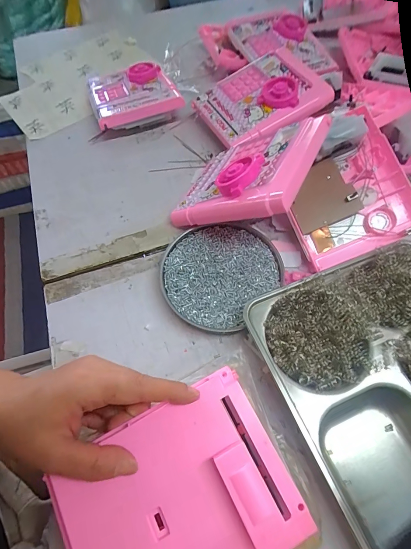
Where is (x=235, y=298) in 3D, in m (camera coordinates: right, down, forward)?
(0.033, 0.026, 0.343)

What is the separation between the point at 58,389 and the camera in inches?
8.75

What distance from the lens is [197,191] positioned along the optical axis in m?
0.387

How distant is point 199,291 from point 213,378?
0.119 m

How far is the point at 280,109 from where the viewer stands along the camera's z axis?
1.390 ft

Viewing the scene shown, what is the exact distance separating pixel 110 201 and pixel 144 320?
6.95 inches

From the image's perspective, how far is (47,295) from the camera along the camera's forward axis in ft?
1.199

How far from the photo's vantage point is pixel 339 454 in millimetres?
279

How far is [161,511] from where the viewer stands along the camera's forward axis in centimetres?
21.5

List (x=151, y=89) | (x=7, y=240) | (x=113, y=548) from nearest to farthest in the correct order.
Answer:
1. (x=113, y=548)
2. (x=151, y=89)
3. (x=7, y=240)

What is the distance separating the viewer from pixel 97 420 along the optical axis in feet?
0.862

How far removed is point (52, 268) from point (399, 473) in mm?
410

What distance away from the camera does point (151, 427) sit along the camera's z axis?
0.233m

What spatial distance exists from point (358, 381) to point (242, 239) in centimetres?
19.1

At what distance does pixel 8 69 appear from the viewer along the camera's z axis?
1553 mm

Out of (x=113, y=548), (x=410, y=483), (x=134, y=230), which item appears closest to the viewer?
(x=113, y=548)

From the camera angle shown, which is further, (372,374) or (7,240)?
(7,240)

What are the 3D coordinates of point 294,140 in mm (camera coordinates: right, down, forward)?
(90, -135, 313)

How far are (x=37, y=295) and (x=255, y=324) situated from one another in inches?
55.82

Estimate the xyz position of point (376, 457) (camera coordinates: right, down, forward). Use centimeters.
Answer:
(15.4, 16.4, 28.0)

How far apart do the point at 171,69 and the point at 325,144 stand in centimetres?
35.8

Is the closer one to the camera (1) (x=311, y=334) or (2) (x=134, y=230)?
(1) (x=311, y=334)

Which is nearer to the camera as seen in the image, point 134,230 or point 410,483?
point 410,483
